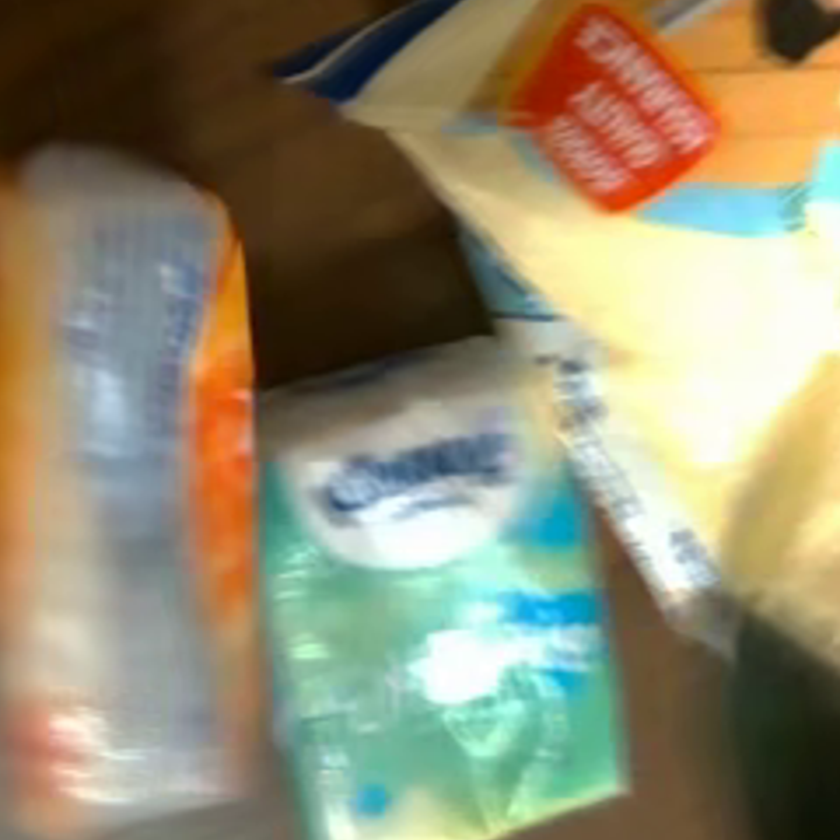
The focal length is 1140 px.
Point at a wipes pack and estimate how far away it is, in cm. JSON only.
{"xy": [425, 551], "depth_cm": 17.5}
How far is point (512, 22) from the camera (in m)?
0.12
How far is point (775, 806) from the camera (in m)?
0.08
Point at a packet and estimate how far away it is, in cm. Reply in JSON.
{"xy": [813, 82], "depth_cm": 13.0}
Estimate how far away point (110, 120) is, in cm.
17.3
